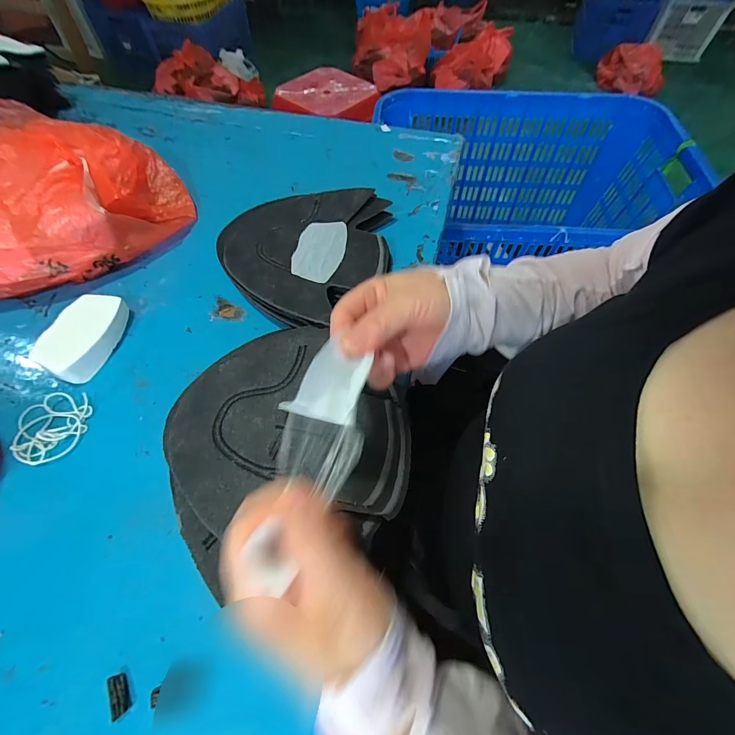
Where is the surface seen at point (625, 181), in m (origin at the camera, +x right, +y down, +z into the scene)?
(0.623, -0.448, 0.854)

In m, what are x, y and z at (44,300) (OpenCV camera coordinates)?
(-0.376, -0.078, 0.412)

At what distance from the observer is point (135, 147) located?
1.557 feet

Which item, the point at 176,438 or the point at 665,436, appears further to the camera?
the point at 176,438

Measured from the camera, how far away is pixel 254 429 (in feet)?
0.970

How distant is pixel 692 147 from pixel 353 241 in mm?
786

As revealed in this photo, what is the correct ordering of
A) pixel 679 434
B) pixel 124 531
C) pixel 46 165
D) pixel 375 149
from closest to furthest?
pixel 679 434 → pixel 124 531 → pixel 46 165 → pixel 375 149

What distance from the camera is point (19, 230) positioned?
0.359 metres

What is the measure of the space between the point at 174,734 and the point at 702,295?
42.8cm

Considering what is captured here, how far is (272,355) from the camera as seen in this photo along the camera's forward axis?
1.086 feet

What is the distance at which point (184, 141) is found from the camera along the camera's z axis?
0.590m

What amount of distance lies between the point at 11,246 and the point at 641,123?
45.89 inches

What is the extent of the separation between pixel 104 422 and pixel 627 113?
46.02 inches

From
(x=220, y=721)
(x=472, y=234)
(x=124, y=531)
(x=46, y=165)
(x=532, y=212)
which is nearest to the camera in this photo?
(x=220, y=721)

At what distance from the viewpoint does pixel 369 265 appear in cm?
40.6

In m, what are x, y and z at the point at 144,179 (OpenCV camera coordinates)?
(-0.308, -0.260, 0.487)

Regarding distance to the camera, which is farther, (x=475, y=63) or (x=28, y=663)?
(x=475, y=63)

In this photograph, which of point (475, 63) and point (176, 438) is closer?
point (176, 438)

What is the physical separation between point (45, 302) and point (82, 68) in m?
1.360

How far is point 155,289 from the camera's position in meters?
0.423

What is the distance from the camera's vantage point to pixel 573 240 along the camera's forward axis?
0.621m

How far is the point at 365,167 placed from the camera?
53.1cm

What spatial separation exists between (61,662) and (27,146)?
1.707 ft
